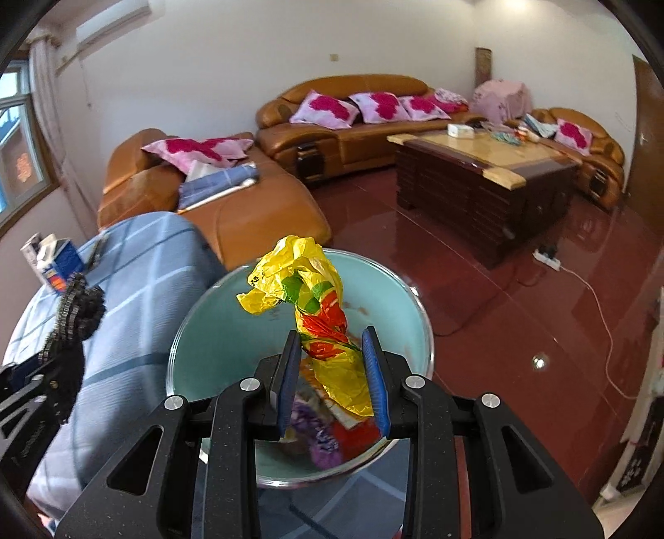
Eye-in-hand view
What's the distance to the spot at pixel x=331, y=337 from the camera position?
=> 0.4 feet
What is the distance between the camera and the spot at pixel x=469, y=249?
=> 3.7 feet
Is the spot at pixel x=201, y=158 further away from the camera than the spot at pixel x=261, y=80? Return a boolean.
=> False
The spot at pixel x=330, y=294 and the spot at pixel x=332, y=123: how much farther off is the second one?
=> 5.5 feet
From this vantage point, how far off is the spot at pixel x=405, y=185?
=> 4.5 feet
